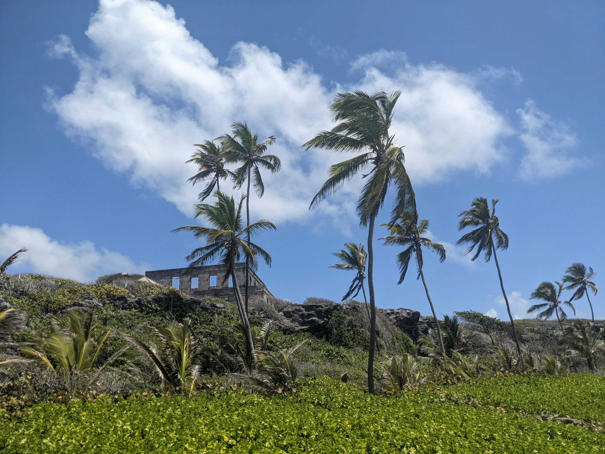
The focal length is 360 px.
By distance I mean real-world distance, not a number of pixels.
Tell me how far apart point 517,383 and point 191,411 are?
1359 cm

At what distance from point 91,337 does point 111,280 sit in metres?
17.2

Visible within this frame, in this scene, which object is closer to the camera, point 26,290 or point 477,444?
point 477,444

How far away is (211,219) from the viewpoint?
1784cm

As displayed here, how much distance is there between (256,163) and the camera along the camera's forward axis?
904 inches

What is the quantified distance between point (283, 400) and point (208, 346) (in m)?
8.00

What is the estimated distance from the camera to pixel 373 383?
12.4 m

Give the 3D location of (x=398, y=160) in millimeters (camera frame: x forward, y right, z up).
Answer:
(14148, 3763, 2612)

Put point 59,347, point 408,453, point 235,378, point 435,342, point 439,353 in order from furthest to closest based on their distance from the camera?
point 435,342, point 439,353, point 235,378, point 59,347, point 408,453

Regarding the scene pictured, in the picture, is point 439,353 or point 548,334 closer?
point 439,353

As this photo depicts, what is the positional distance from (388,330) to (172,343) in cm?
1652

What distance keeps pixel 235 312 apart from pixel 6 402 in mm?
13806

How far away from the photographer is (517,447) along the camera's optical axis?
6.02 meters

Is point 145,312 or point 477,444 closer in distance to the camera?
point 477,444

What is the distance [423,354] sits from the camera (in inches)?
1017

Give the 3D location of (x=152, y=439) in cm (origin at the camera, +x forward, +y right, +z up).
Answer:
(563, -235, -332)

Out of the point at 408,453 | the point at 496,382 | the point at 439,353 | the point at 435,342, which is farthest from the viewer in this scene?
the point at 435,342

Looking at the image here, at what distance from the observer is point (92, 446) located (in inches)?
209

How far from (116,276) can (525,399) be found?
2798 centimetres

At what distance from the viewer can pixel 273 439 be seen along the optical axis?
5.77 metres

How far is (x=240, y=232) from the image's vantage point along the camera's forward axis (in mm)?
17109

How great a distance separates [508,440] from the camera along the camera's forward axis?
6.31 m

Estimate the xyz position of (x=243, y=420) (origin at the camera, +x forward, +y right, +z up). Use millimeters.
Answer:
(6887, -1127, -3693)
